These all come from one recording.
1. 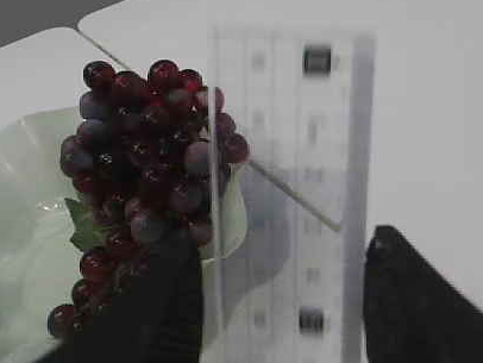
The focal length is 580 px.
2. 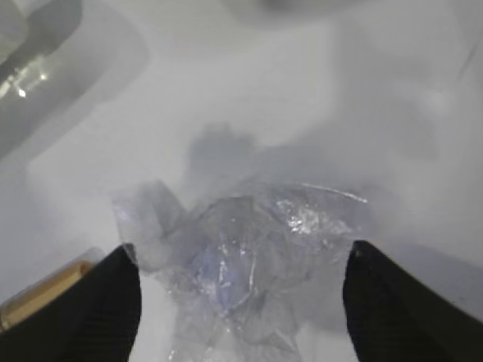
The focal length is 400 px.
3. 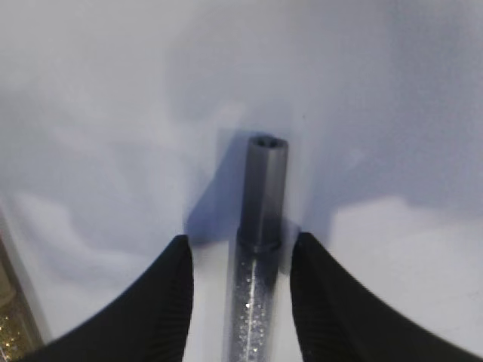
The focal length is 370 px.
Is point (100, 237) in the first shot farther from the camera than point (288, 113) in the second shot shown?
yes
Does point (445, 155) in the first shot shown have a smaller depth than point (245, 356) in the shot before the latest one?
no
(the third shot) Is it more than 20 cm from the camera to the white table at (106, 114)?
no
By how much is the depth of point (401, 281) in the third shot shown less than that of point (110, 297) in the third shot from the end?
20.4 cm
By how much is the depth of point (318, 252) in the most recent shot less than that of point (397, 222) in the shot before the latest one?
3.3 cm
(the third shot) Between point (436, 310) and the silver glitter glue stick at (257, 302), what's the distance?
~6.3 cm
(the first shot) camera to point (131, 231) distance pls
~31.2 cm
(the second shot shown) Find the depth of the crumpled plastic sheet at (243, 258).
~12.7 cm
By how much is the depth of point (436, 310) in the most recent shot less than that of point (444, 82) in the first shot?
34.6 cm
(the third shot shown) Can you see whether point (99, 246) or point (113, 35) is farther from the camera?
point (99, 246)
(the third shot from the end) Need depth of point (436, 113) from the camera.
~44.4 cm
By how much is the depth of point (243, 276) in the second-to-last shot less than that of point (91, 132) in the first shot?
22.0 cm
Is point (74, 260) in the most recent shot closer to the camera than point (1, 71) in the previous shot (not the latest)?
yes
